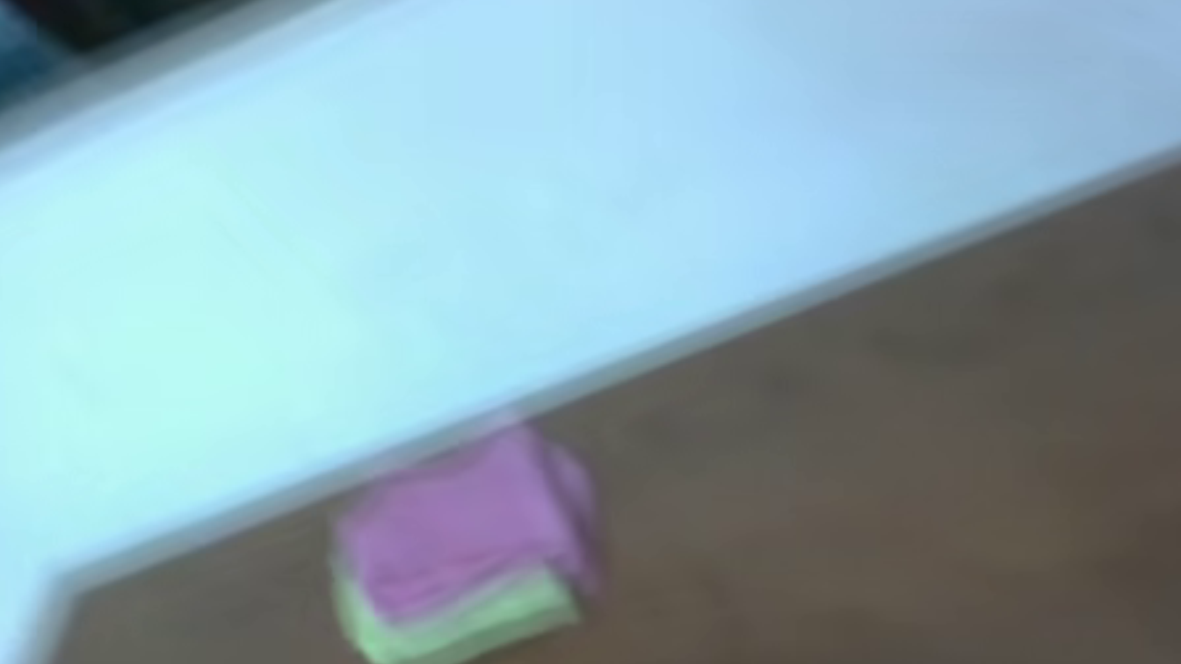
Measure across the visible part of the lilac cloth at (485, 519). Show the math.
True span ≈ 19.1 cm
Endpoints: (342, 542), (592, 502)
Span in pixels = √((592 − 342)² + (542 − 502)²) = 253 px
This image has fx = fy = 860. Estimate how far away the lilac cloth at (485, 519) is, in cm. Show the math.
Depth = focal length × true span ÷ span in pixels = 860 × 19.1 ÷ 253 = 64.9 cm
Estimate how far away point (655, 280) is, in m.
0.787
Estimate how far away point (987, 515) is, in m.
0.549
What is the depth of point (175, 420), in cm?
81.6
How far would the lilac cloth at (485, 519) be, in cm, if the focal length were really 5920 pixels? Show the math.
Depth = focal length × true span ÷ span in pixels = 5920 × 19.1 ÷ 253 = 446.9 cm
